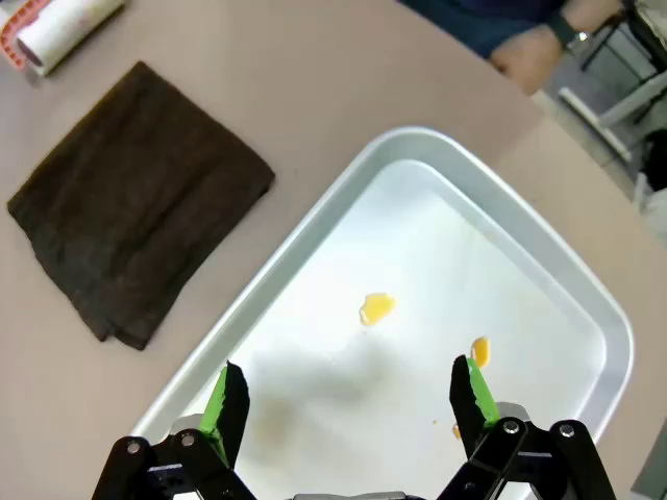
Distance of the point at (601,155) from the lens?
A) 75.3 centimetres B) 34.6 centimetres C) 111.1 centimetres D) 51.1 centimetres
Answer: C) 111.1 centimetres
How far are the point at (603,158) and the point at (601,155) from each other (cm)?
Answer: 1.4 centimetres
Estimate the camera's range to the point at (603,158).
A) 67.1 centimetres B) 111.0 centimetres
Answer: B) 111.0 centimetres
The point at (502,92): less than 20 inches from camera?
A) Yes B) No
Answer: A) Yes
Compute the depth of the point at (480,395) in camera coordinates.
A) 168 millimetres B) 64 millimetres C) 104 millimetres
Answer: C) 104 millimetres
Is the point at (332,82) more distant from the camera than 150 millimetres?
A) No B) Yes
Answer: B) Yes
